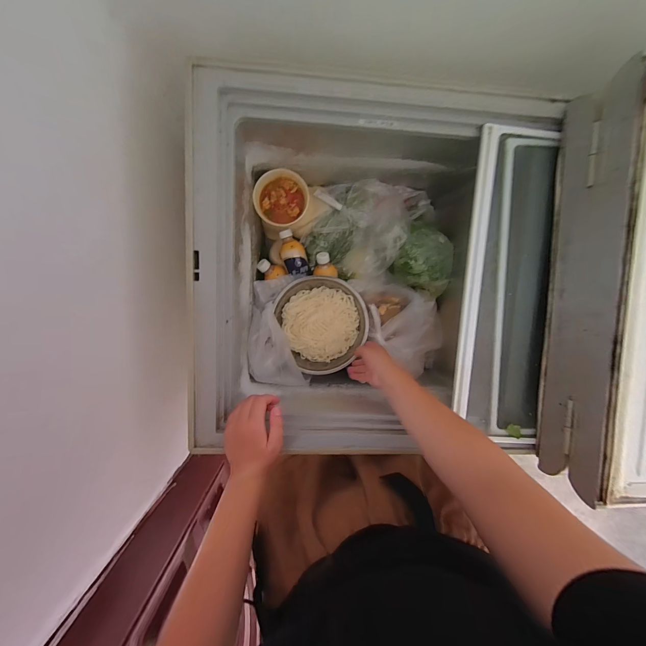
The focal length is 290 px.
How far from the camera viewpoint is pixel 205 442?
469 mm

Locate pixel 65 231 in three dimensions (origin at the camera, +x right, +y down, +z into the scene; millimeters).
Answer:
(-285, -101, 321)

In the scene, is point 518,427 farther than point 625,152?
Yes

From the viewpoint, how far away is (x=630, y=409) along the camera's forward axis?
0.37m

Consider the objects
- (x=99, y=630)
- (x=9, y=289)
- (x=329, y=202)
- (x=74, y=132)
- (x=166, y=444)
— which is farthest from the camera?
(x=329, y=202)

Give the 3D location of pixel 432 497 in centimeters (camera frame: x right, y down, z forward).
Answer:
(14.8, 23.6, 39.3)

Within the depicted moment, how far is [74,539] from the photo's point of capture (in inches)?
14.28

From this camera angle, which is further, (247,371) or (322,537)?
(247,371)

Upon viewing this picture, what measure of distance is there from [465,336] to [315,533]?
36.5cm

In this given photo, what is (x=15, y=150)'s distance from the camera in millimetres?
271

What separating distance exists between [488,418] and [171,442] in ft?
2.08

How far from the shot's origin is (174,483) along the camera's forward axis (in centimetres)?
66.5

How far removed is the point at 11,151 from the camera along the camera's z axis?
268 mm

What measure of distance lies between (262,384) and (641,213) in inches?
25.15

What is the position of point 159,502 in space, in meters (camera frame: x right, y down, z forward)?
(-0.340, 0.375, 0.606)

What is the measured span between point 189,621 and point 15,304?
0.35m

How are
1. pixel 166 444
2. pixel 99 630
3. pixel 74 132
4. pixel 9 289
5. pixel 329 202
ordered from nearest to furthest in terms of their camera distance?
pixel 9 289 → pixel 74 132 → pixel 99 630 → pixel 166 444 → pixel 329 202

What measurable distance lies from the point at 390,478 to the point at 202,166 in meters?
0.53

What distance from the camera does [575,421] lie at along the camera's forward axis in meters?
0.42

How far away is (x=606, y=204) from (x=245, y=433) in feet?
1.89

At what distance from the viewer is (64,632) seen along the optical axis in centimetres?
36.8

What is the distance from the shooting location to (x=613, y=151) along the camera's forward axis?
0.37 meters

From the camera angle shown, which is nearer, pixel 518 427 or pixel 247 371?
pixel 518 427
